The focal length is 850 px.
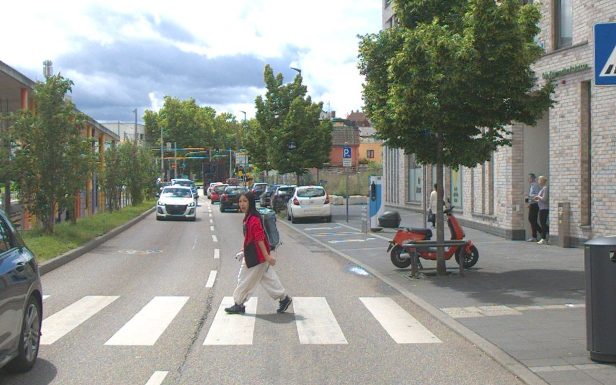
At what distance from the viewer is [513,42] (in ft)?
44.8

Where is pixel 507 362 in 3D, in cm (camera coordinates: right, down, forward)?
(183, 149, 769)

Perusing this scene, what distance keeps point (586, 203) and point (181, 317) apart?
12.2 meters

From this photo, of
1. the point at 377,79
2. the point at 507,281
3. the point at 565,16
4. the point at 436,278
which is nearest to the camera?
the point at 507,281

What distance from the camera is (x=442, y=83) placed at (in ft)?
49.7

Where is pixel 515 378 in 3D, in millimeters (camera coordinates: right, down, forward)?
(1745, 1498, 7064)

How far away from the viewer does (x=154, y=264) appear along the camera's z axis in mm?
17663

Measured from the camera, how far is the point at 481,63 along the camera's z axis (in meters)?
14.8

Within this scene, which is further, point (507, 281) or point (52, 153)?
point (52, 153)

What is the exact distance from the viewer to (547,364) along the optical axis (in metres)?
7.42

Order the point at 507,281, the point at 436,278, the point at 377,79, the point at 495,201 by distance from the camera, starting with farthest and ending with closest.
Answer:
the point at 495,201, the point at 377,79, the point at 436,278, the point at 507,281

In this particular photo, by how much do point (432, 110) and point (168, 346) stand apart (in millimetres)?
7226

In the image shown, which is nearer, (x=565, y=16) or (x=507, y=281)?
(x=507, y=281)

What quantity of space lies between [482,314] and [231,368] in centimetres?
406

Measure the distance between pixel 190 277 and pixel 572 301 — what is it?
278 inches

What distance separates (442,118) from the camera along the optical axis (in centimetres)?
1454

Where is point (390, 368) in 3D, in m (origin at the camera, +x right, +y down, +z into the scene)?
(0.74, 1.50, 7.55)

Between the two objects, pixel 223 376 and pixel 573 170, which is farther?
pixel 573 170

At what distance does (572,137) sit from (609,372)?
45.6ft

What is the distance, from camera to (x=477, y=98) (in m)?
15.4

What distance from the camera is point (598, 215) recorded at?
19.0 m

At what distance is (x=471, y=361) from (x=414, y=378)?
96cm

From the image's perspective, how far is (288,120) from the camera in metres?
40.6
